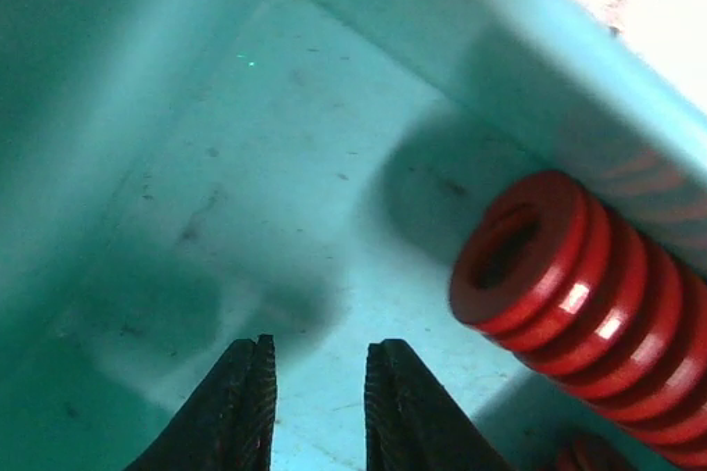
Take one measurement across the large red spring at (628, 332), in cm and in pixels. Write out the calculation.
Real span ≈ 2.7 cm
Edge pixels: (583, 401), (676, 261)
Apparent span = √((676 − 583)² + (401 − 261)²) = 168 px
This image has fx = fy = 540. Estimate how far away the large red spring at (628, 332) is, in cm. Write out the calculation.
Distance = focal length × real span ÷ apparent span = 540 × 2.7 ÷ 168 = 8.7 cm
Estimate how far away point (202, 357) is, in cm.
11.4
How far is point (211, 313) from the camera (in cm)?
11.1
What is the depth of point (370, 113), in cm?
9.8
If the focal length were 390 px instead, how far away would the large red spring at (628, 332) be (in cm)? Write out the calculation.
Distance = focal length × real span ÷ apparent span = 390 × 2.7 ÷ 168 = 6.3 cm
